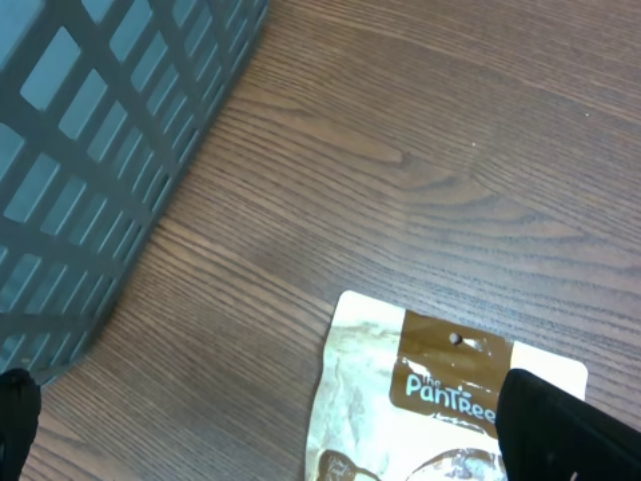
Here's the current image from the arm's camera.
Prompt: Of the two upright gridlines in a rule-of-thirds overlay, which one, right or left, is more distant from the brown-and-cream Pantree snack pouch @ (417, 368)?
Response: left

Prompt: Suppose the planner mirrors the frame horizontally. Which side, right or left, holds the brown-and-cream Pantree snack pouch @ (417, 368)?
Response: left

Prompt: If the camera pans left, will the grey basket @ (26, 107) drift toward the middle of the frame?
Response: yes

